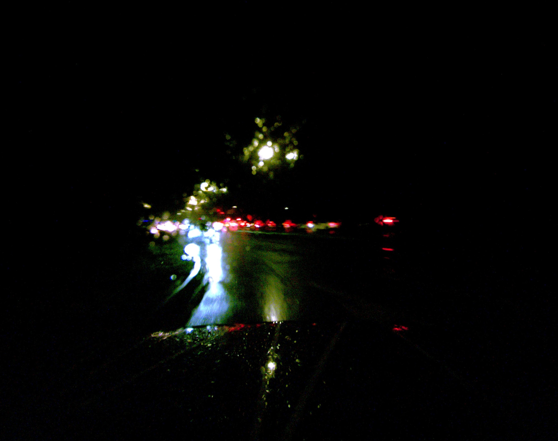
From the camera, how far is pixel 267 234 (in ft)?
72.7

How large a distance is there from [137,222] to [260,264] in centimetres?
1707

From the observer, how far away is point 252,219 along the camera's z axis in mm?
78300

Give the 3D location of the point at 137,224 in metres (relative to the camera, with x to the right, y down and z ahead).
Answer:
(-13.79, 0.13, 19.01)

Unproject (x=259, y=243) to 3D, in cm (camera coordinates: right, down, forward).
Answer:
(-155, 154, 1450)

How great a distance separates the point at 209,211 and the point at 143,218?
4830cm

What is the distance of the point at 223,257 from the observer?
944 cm

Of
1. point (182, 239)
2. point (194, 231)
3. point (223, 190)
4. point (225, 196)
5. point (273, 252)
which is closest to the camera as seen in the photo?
point (273, 252)

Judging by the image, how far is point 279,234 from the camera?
20848 mm

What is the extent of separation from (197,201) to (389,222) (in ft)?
198

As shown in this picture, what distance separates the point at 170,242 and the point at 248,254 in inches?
383

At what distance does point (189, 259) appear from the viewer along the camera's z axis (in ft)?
27.5

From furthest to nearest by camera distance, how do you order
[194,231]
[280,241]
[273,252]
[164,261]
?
[194,231] → [280,241] → [273,252] → [164,261]

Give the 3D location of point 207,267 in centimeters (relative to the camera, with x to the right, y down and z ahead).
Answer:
(-282, 173, 764)

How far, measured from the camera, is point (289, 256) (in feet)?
28.3

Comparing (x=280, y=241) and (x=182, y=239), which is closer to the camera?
(x=280, y=241)

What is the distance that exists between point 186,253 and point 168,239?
10387mm

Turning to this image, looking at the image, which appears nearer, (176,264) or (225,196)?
(176,264)

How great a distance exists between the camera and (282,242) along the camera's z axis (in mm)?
14138

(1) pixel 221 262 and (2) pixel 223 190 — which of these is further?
(2) pixel 223 190

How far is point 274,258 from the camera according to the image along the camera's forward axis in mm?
8795

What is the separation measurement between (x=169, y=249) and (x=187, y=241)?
6.30 meters

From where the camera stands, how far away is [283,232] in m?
21.0
